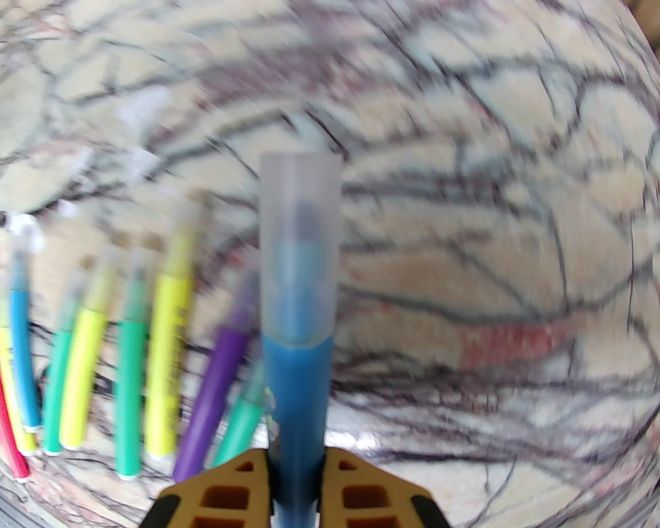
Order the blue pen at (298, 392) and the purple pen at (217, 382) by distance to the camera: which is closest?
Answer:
blue pen
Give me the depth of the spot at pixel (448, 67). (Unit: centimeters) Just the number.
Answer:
15.4
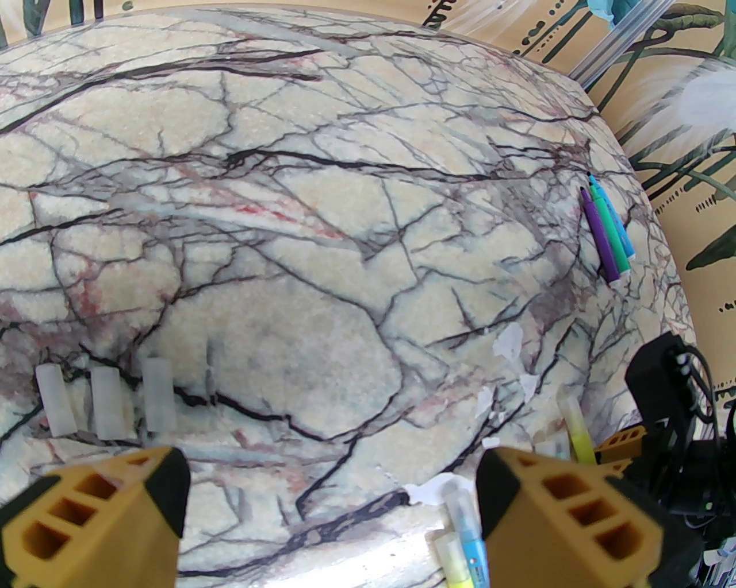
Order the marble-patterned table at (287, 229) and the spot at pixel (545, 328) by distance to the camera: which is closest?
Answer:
marble-patterned table at (287, 229)
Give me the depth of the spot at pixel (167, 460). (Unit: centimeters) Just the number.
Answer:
8.1
